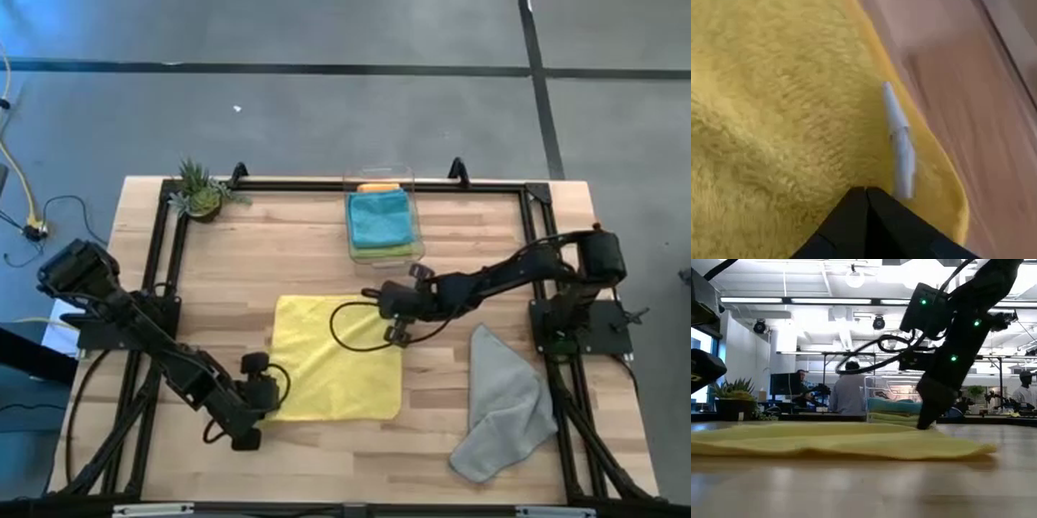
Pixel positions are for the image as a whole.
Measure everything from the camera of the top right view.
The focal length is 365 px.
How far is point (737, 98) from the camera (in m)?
0.107
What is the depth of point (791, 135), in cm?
10.9
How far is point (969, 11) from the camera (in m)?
0.127
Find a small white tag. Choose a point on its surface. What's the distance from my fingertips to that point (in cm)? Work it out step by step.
Where the fingertips would meet: at (865, 203), depth ≈ 10.9 cm
Small white tag: at (898, 145), depth ≈ 11.0 cm
Ahead = object depth − fingertip depth = 11.0 − 10.9 = 0.1 cm
Right of the fingertips ≈ 1.0 cm
Down from the fingertips ≈ -1.7 cm
Straight-line distance = √(ahead² + right² + down²) = √(0.1² + 1.0² + (-1.7)²) = 2.0 cm
